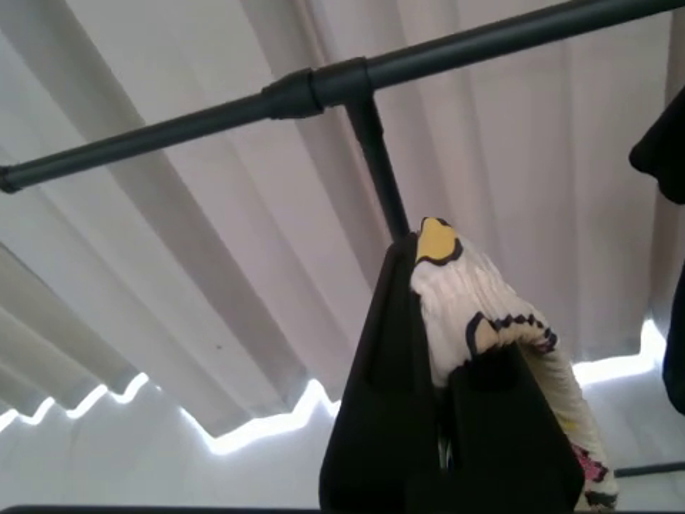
Estimate the camera's range to point (103, 421).
1698 mm
For this image, is the camera closer to point (627, 186) or not, when compared with point (662, 434)?
Yes
How far back from the lens is point (622, 376)?
1214 mm
i need the depth for point (617, 417)
1160 mm
Depth estimate for point (634, 477), please.
1064 mm
Would you say point (270, 457) lies more than 600 mm from where the camera is?
Yes
So how far is point (103, 421) from point (662, 434)?
1751 mm
